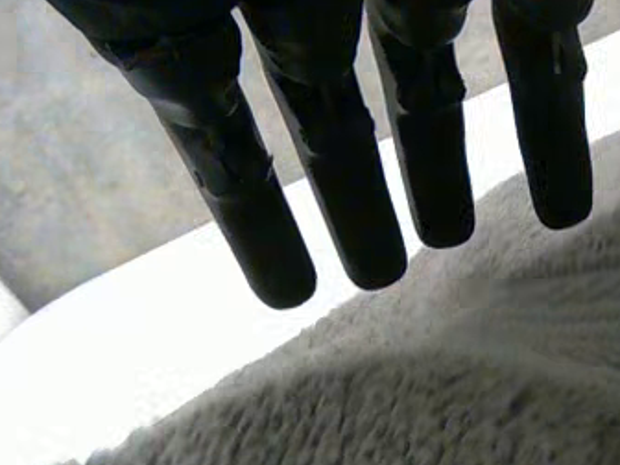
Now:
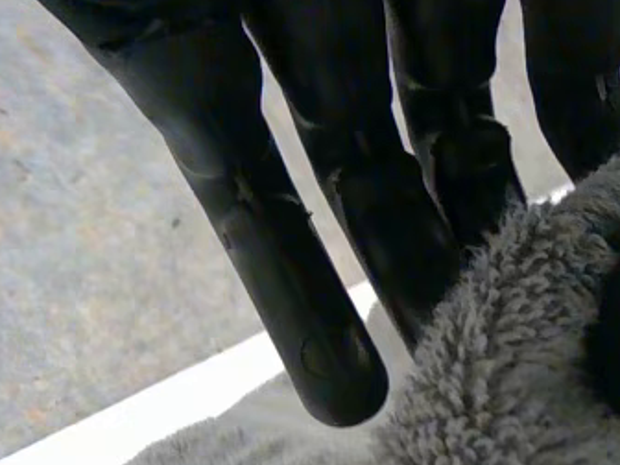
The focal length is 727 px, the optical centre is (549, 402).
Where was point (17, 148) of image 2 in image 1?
out of view
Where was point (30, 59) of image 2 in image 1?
out of view
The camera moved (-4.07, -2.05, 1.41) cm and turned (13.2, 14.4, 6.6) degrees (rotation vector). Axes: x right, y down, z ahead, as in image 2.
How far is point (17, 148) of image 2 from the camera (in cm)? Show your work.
In image 1: out of view, so can't triangulate
Estimated depth ≈ 48.1 cm
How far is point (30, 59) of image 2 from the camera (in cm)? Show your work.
In image 1: out of view, so can't triangulate
Estimated depth ≈ 47.4 cm
